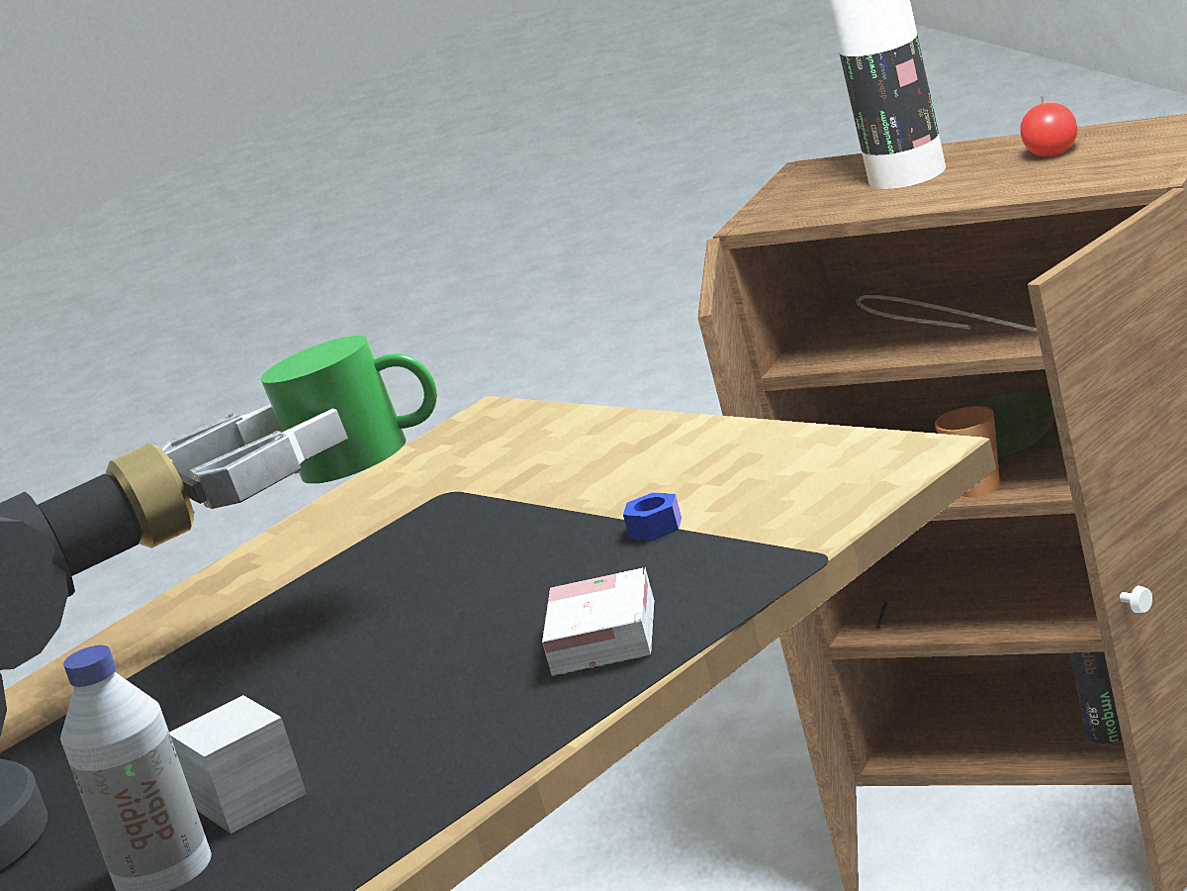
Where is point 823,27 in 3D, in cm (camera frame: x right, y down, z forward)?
(58.1, -105.5, 688.4)

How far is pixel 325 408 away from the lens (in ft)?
6.562

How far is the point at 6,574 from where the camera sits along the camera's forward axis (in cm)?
190.4

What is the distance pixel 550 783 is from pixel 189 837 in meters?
0.232

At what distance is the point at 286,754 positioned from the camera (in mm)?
1788

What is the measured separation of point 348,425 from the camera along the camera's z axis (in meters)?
2.006

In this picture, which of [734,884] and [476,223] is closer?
[734,884]

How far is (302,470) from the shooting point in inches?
80.07

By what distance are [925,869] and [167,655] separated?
125.4 cm

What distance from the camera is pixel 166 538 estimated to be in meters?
1.982

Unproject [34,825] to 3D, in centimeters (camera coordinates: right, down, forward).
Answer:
(-37.5, 25.5, 183.0)

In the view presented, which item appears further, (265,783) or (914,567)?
(914,567)

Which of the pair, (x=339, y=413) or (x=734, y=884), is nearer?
(x=339, y=413)

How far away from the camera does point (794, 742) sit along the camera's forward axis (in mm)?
3426

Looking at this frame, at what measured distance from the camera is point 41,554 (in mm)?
1921

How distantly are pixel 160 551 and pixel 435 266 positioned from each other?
53.15 inches

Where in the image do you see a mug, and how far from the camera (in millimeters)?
[354,399], 2006 millimeters

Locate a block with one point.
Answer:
(237, 763)

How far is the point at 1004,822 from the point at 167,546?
1.950m
